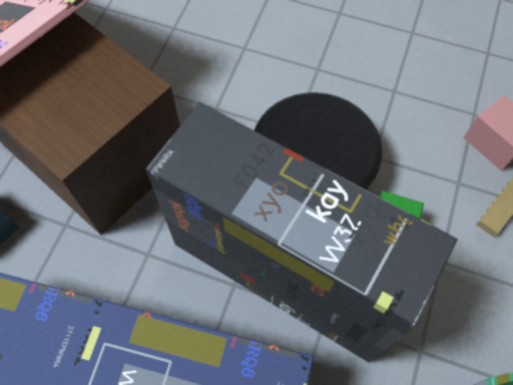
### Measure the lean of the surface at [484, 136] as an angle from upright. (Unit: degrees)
about 0 deg

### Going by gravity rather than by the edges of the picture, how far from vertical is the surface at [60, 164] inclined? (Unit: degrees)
about 90 deg

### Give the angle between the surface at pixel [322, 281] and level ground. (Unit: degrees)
about 90 deg

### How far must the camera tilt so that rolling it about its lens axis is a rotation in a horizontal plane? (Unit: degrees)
about 25 deg

